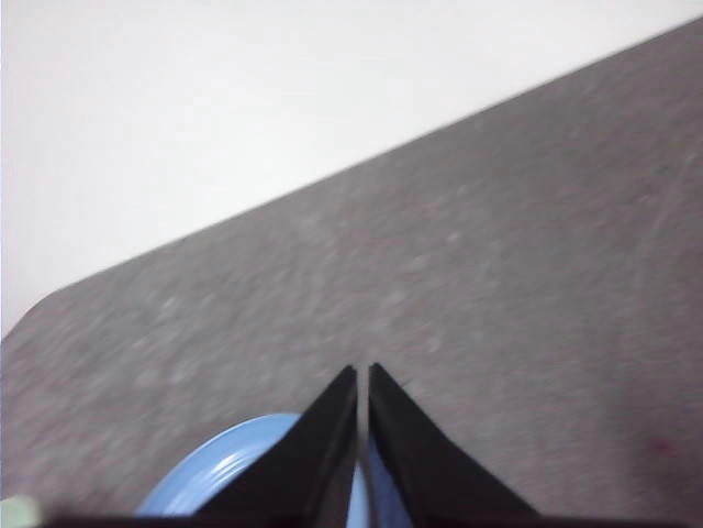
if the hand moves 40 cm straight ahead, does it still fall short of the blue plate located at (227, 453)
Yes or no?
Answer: no
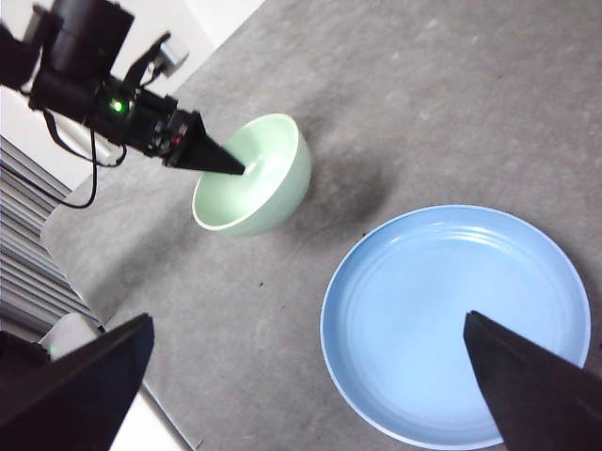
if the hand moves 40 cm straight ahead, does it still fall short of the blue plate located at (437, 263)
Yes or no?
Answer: no
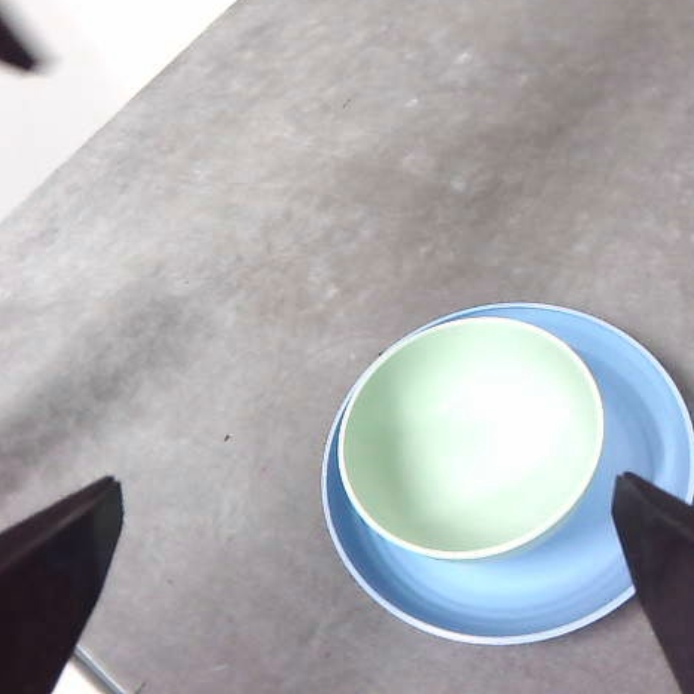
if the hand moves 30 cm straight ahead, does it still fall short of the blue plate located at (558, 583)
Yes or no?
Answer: no
